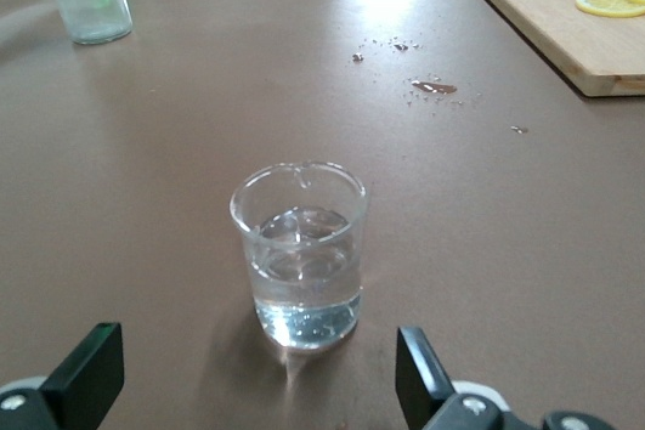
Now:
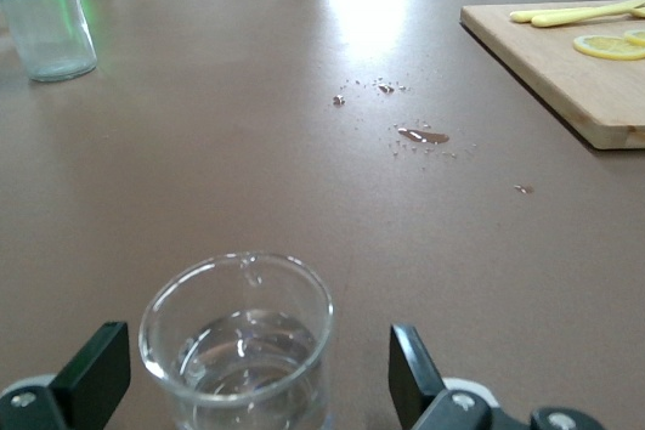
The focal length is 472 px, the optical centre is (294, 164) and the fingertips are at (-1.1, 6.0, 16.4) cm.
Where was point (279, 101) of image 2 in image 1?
[304, 59]
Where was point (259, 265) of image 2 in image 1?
[308, 171]
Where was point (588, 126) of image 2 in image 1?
[580, 77]
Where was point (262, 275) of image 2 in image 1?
[311, 179]
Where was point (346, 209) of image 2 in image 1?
[367, 147]
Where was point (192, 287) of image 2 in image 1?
[259, 186]
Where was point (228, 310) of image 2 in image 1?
[286, 207]
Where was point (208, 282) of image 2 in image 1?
[269, 184]
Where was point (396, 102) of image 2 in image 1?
[410, 58]
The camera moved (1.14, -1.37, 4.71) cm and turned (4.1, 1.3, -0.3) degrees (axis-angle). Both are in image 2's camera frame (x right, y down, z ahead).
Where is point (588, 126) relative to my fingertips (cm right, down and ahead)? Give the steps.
In image 1: (580, 77)
Lens distortion: small
Corrected for the turn = (580, 77) rotated by (-4.1, -1.3, 0.3) degrees = (563, 114)
Shift in x = 563 − 588 = -25 px
Pixels from centre = 563 − 294 = 269 px
Depth = (focal length × move right − pixels from centre × move ahead) ÷ shift = (472 × 1.14 − 269 × 4.71) ÷ (-25) = (538.08 − 1266.99) ÷ (-25) = -728.91 ÷ (-25) = 29.2 cm
Right of the camera ≈ 18.4 cm
Down from the camera ≈ -2.4 cm
From the fingertips = (right, down, depth) − fingertips = (18.4, -2.4, 29.2) − (-1.1, 6.0, 16.4) = (19.5, -8.4, 12.8) cm
Is that point where the fingertips would close? no
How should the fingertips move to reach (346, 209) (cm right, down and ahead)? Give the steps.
In image 1: (367, 147)
Lens distortion: small
Corrected for the turn = (367, 147) rotated by (-4.1, -1.3, 0.3) degrees = (356, 181)
Shift in y = 181 − 209 = -28 px
Pixels from centre = 181 − 164 = 17 px
Depth = (focal length × move down − pixels from centre × move ahead) ÷ shift = (472 × (-1.37) − 17 × 4.71) ÷ (-28) = (-646.64 − 80.07) ÷ (-28) = -726.71 ÷ (-28) = 26.0 cm
Right of the camera = (x − centre x) × depth ÷ focal length = (346 − 294) × 26.0 ÷ 472 = 2.9 cm
Down from the camera = (y − centre y) × depth ÷ focal length = (209 − 164) × 26.0 ÷ 472 = 2.5 cm
From the fingertips = (right, down, depth) − fingertips = (2.9, 2.5, 26.0) − (-1.1, 6.0, 16.4) = (4.0, -3.5, 9.6) cm
Is that point where the fingertips would close? no
